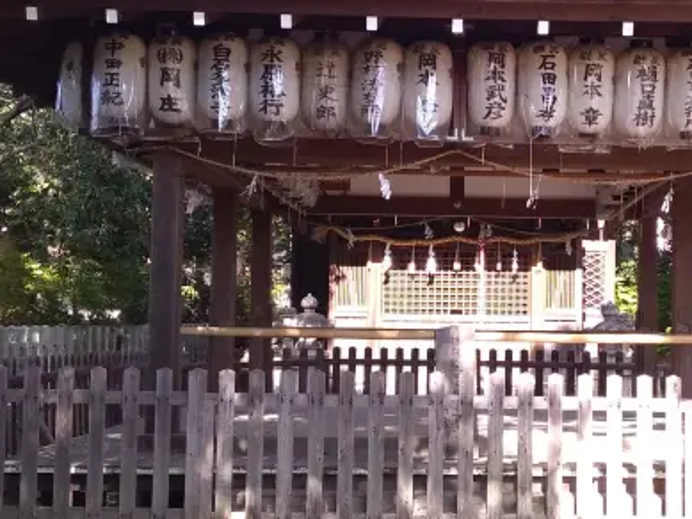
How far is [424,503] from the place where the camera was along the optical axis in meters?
6.41

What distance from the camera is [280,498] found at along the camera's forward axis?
6383 millimetres

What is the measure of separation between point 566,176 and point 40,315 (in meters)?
11.9

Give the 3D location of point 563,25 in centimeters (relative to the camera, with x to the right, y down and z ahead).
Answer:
(157, -169, 696)

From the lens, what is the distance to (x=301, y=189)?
1070 centimetres

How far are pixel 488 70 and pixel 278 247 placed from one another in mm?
23550

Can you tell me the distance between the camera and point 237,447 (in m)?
7.36

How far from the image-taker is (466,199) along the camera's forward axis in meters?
12.4

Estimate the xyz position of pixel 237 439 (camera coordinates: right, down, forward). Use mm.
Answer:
(-745, 1277, 7177)

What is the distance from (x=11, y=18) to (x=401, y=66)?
2.67 metres

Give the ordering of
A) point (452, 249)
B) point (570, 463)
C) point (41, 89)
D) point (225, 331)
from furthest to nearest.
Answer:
point (452, 249), point (41, 89), point (225, 331), point (570, 463)

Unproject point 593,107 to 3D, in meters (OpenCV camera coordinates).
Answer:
(1.83, -1.13, 7.09)

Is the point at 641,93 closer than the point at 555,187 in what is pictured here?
Yes

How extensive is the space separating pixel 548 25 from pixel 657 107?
1.03 metres

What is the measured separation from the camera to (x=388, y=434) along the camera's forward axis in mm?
6651

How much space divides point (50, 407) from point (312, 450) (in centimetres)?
338

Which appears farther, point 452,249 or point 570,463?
point 452,249

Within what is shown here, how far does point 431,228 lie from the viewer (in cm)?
1341

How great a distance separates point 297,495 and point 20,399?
1.91m

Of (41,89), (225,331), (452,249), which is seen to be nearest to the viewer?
(225,331)

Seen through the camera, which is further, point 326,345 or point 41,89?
point 326,345

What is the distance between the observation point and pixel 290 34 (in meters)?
7.32

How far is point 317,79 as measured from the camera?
7.30 metres
